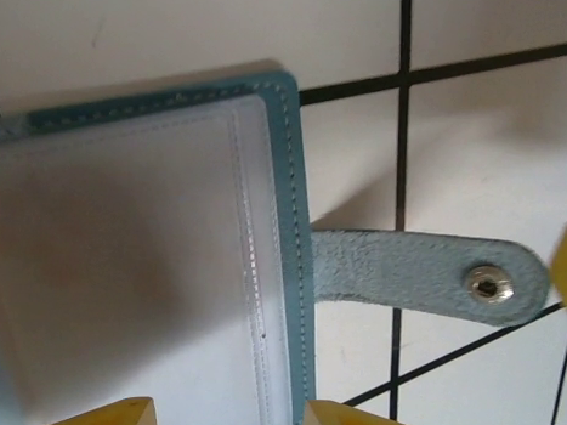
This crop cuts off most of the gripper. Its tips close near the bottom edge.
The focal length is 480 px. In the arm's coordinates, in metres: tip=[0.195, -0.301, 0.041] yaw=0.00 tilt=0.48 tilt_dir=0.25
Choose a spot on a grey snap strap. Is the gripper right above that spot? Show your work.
Grey snap strap: pixel (474, 279)
Where the gripper would land: (181, 357)
Error right in the picture ≈ 0.065 m
Error up in the picture ≈ 0.017 m
Picture right, in the arm's axes = (cos(yaw), sin(yaw)) = (cos(0.00), sin(0.00)) = (1.000, 0.000)
Picture up, in the arm's axes = (-sin(yaw), cos(yaw)) = (0.000, 1.000)
Move = error right × picture right + error up × picture up = 0.065 × (1.000, 0.000) + 0.017 × (0.000, 1.000) = (0.065, 0.017) m
New position = tip + move = (0.195, -0.301) + (0.065, 0.017) = (0.260, -0.284) m
Distance to move = √(0.065² + 0.017²) = 0.067 m
Lined up (within 0.02 m)? 0.067 ≥ 0.02, so no
